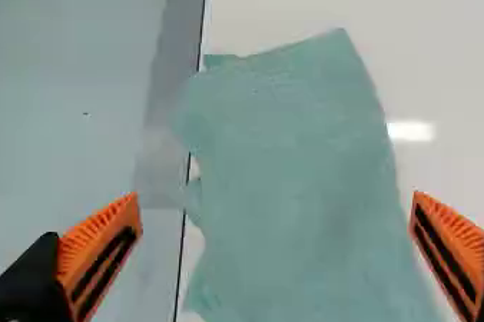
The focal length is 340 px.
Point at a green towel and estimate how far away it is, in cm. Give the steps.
Pixel: (307, 279)
Edge pixels: (198, 266), (402, 208)
Span in the image = √((402 - 198)² + (266 - 208)²) = 212 px
Actual span ≈ 15.5 cm
Depth = focal length × actual span / span in the image = 340 × 15.5 / 212 = 24.9 cm
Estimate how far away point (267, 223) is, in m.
0.25
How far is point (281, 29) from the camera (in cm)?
29.7
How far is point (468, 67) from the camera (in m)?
0.25
